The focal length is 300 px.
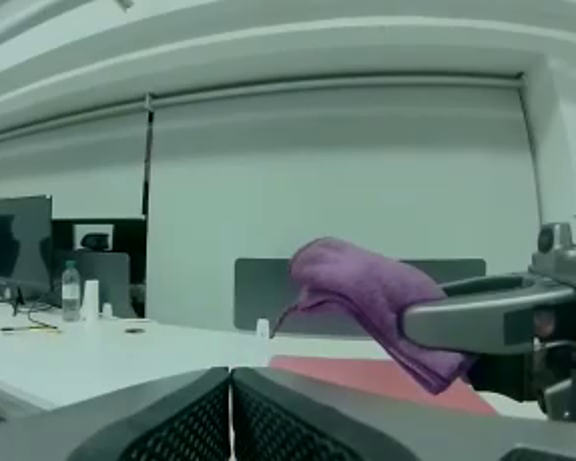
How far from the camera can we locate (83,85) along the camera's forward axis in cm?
114.6

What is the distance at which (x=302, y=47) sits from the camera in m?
1.064

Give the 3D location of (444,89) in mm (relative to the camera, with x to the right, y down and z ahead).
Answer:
(699, -602, 1222)

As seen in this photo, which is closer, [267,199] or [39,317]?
[39,317]

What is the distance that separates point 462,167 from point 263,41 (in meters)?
0.945

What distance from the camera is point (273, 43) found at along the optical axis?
107.3 centimetres

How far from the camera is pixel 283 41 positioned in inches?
42.16

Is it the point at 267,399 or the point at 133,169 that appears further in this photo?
the point at 133,169

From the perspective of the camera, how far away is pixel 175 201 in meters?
1.281

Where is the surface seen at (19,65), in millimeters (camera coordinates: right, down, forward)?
(-1383, -898, 1085)

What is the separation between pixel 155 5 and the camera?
1017 millimetres

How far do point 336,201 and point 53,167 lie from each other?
151.5 cm

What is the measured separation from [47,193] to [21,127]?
0.535m

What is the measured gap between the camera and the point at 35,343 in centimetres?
61.8

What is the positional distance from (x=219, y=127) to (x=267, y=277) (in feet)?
2.437

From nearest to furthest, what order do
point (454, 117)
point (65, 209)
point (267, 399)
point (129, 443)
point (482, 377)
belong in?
point (129, 443) → point (267, 399) → point (482, 377) → point (454, 117) → point (65, 209)

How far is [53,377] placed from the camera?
472mm

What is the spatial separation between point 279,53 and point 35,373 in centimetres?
128.4

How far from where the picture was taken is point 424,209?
119.9cm

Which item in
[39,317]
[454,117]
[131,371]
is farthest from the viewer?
[454,117]

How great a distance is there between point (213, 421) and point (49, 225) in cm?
111.3

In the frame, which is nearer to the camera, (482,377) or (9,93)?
(482,377)

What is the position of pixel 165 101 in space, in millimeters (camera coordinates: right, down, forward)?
(-566, -625, 1292)
